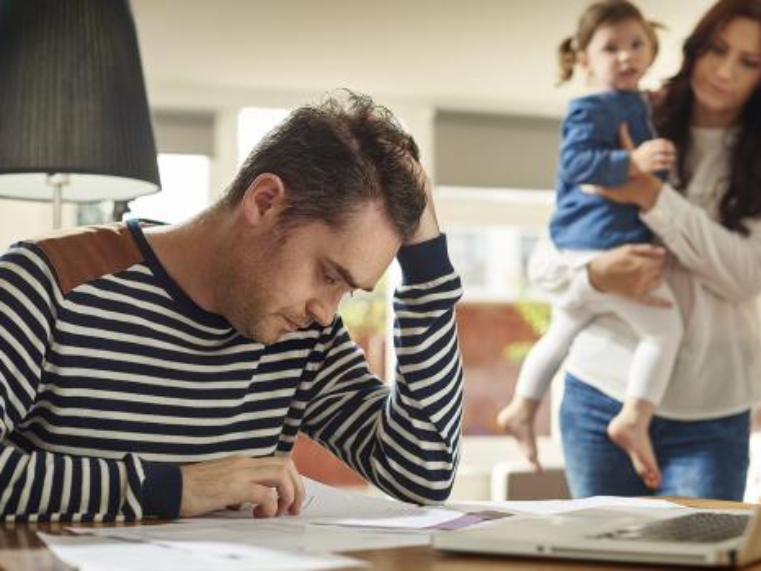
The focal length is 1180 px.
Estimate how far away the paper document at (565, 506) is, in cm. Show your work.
Edges: (456, 509), (673, 502)
Physical span: about 22.5 cm
Span in the image = sqrt((673 - 456)^2 + (509 - 502)^2) = 217 px
Depth = focal length * physical span / span in the image = 1180 * 22.5 / 217 = 122.4 cm
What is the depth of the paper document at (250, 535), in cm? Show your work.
Edges: (104, 526), (412, 546)
Physical span: about 24.8 cm
Span in the image = sqrt((412 - 104)^2 + (546 - 526)^2) = 309 px
Depth = focal length * physical span / span in the image = 1180 * 24.8 / 309 = 94.7 cm
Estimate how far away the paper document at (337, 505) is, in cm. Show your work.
Edges: (240, 507), (455, 520)
Physical span: about 21.3 cm
Span in the image = sqrt((455 - 240)^2 + (520 - 507)^2) = 215 px
Depth = focal length * physical span / span in the image = 1180 * 21.3 / 215 = 116.9 cm
